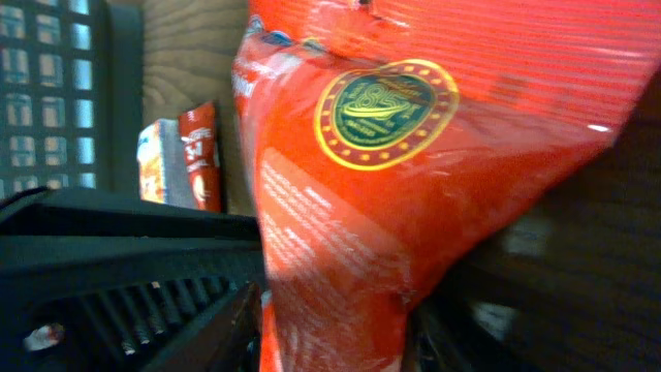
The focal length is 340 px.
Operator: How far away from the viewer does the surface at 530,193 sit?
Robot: 6.8 cm
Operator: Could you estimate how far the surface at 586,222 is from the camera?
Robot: 6.6 cm
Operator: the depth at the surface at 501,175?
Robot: 6.6 cm
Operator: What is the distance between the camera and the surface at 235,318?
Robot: 7.0 cm
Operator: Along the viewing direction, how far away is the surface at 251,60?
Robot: 11.1 cm
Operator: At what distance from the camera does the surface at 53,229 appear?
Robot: 11.0 cm
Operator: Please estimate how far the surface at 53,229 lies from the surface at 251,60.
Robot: 8.7 cm
